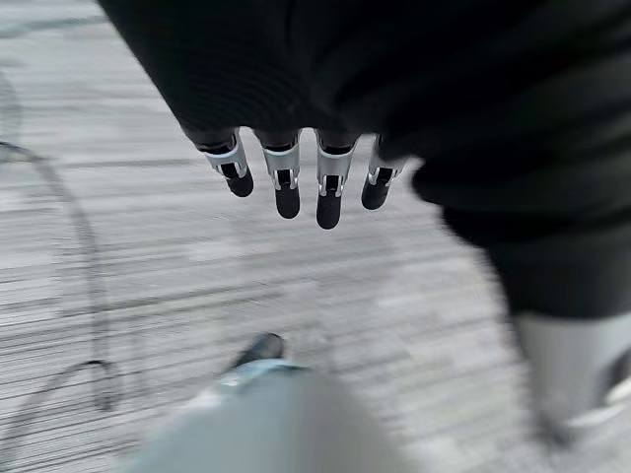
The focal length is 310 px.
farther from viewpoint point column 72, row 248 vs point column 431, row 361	Point column 431, row 361.
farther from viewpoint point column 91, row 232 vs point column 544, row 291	Point column 91, row 232.
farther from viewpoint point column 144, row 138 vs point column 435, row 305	Point column 435, row 305.
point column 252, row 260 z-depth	60.0 centimeters.
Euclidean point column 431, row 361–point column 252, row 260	43.3 centimeters.
